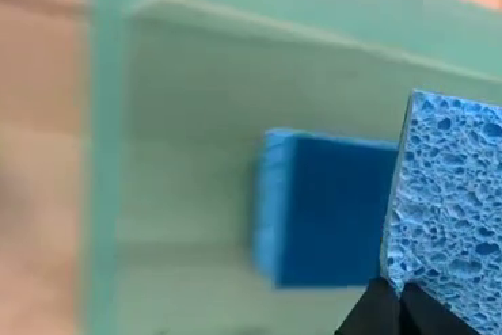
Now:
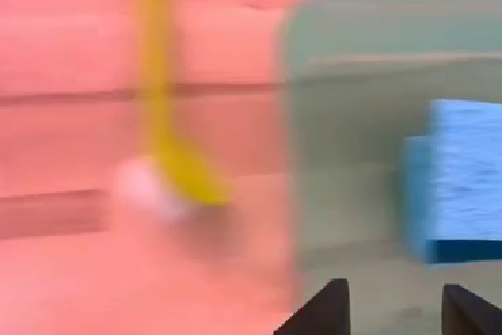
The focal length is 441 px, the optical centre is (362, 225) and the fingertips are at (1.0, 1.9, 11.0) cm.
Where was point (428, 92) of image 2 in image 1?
[297, 81]
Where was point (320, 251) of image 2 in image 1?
[134, 248]
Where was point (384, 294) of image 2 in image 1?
[219, 308]
